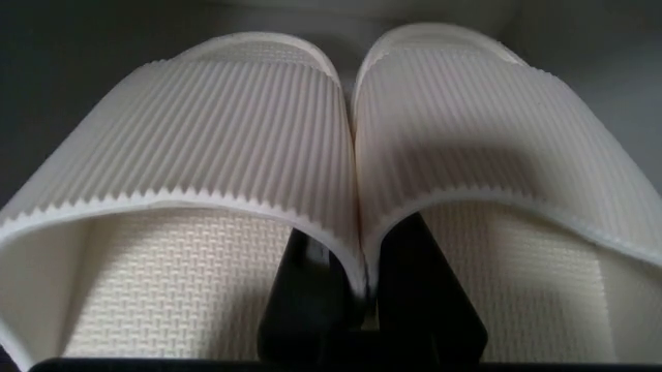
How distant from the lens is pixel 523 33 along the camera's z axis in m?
0.207
